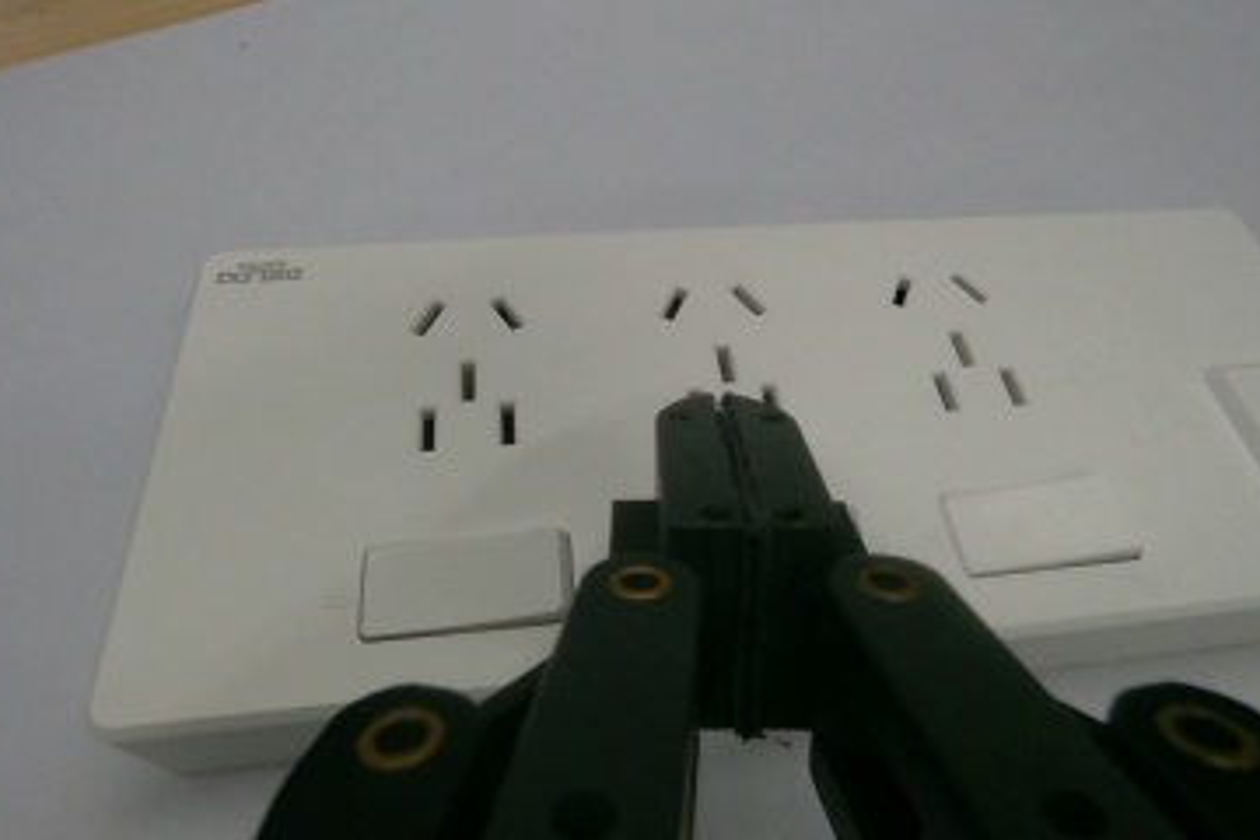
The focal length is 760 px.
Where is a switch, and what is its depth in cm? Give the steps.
Location: (463, 586)
Endpoints: (361, 595), (570, 573)
Size in pixels = √((570 - 361)² + (595 - 573)²) = 210 px
Physical size ≈ 2.9 cm
Distance = focal length × physical size / size in pixels = 760 × 2.9 / 210 = 10.5 cm
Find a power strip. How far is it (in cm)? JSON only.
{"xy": [1076, 393], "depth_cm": 13.4}
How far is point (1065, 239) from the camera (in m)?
0.15
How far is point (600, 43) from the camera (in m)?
0.23
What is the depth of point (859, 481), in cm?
12.1
